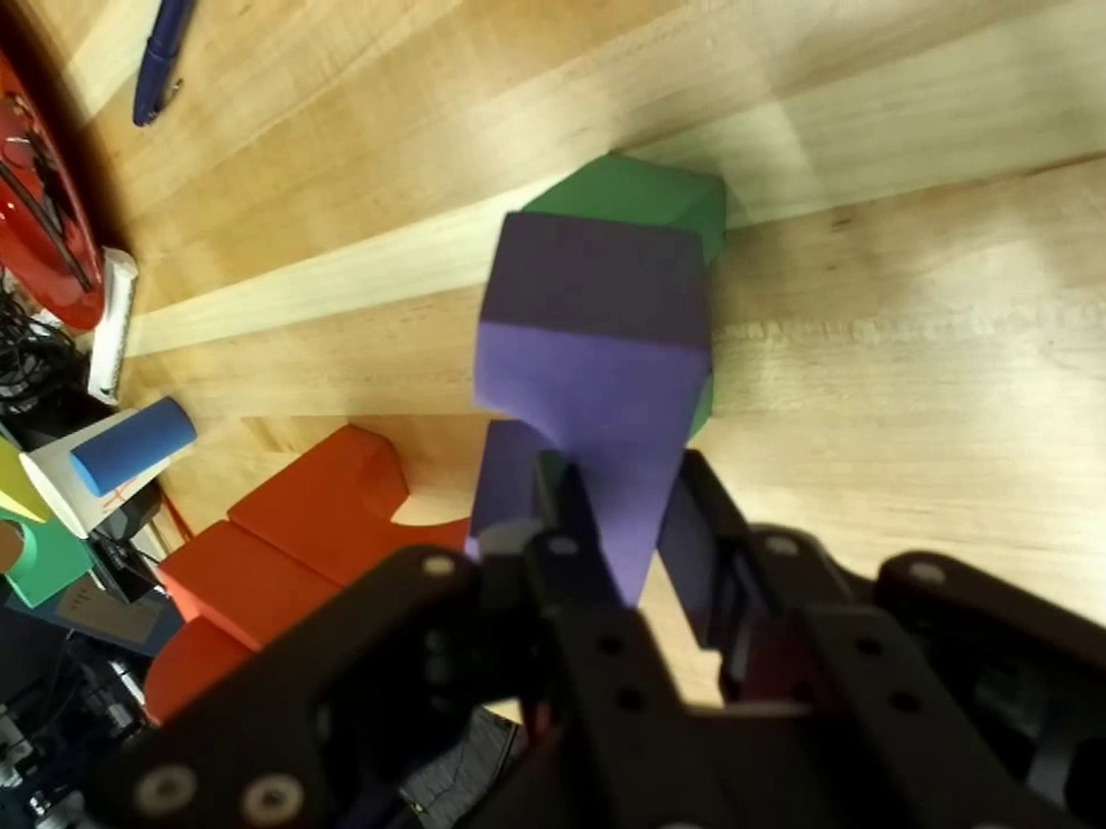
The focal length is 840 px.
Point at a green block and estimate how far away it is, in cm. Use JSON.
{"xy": [657, 196], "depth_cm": 19.7}
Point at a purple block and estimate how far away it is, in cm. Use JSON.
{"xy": [593, 369], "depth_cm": 14.8}
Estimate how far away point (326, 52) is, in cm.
27.7
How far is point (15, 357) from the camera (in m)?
0.708
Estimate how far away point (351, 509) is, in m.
0.357
